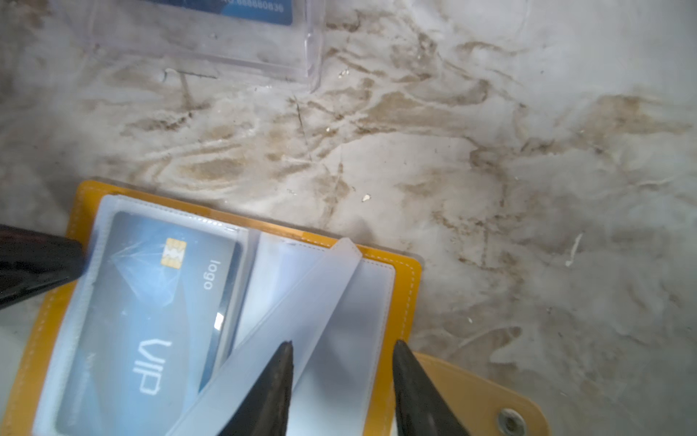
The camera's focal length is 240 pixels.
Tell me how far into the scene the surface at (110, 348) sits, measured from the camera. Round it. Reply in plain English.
0.10 metres or so.

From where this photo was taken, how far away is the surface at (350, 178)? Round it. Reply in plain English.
Close to 0.12 metres.

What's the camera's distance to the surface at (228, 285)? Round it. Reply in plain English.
Looks like 0.10 metres.

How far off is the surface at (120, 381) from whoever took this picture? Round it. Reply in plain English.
0.10 metres or so.

